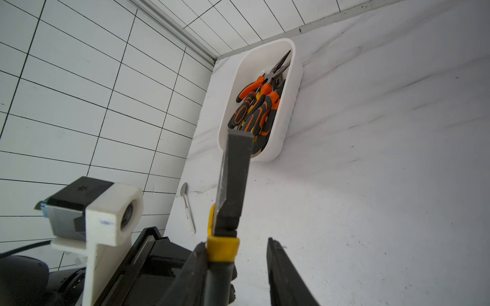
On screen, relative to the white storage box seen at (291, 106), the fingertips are lower.
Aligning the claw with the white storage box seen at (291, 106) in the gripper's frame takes 4.3 in to the right and 0.4 in up.
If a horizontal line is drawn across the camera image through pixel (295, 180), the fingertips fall below it.
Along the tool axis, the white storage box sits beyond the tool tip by 11.6 in.
